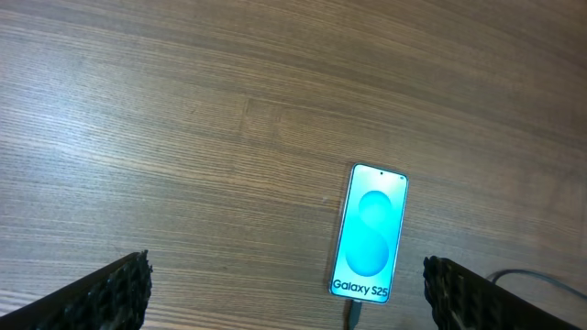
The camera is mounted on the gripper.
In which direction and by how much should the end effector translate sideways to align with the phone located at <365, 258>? My estimate is 79mm right.
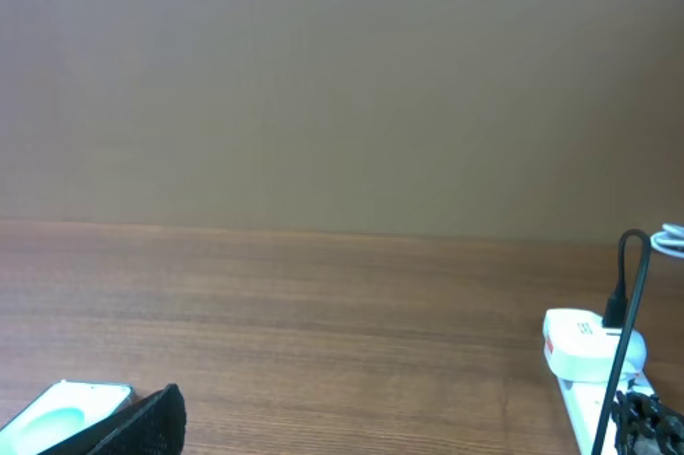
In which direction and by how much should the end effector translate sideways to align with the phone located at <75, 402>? My estimate is 244mm left.
